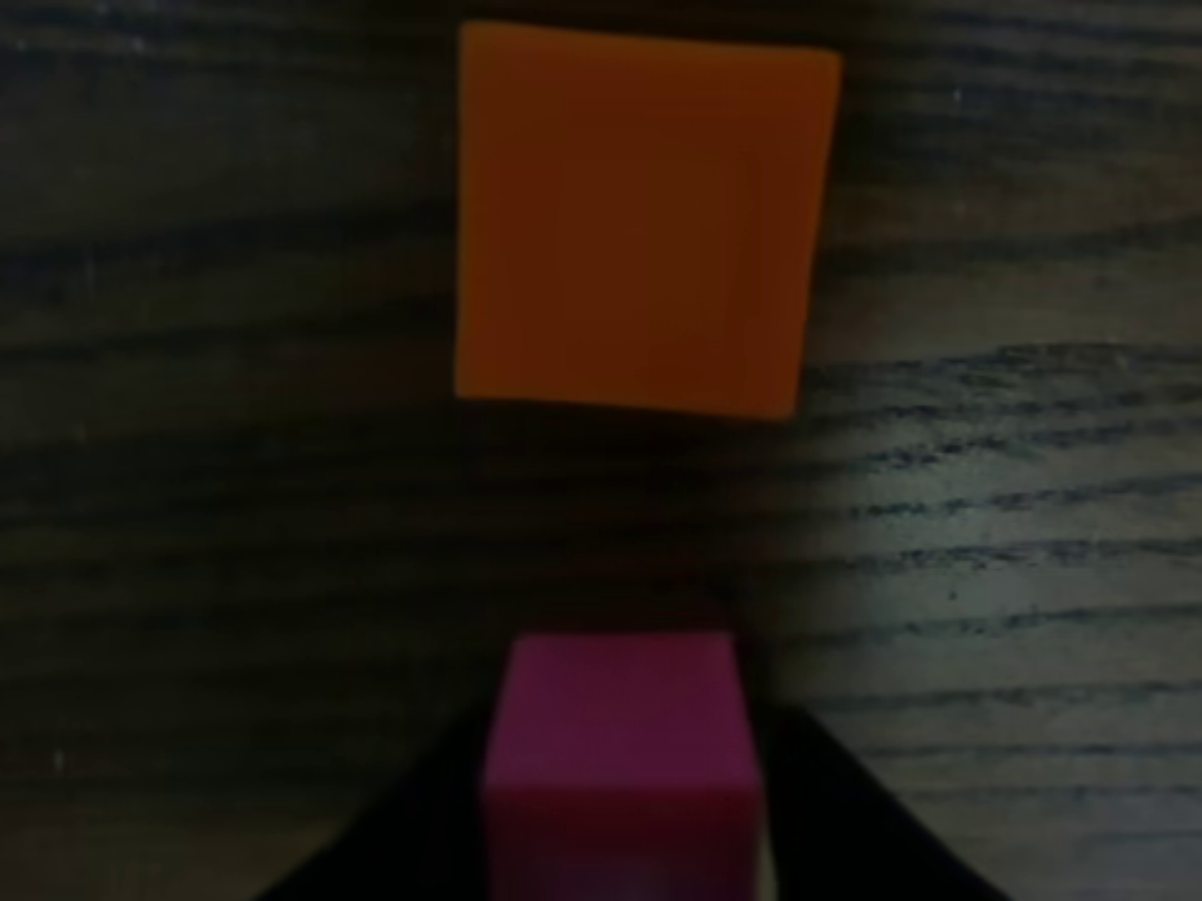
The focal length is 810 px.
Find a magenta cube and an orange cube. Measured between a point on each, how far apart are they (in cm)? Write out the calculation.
Magenta cube: pixel (614, 734), depth: about 8.1 cm
Orange cube: pixel (647, 223), depth: about 6.4 cm
Difference in the image plane: about 4.6 cm
Depth difference = 8.1 - 6.4 = 1.7 cm
Straight-line distance = sqrt(difference in the image plane^2 + depth difference^2) = sqrt(4.6^2 + 1.7^2) = 4.9 cm
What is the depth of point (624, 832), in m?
0.07
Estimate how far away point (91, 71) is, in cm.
7.9
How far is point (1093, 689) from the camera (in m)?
0.10
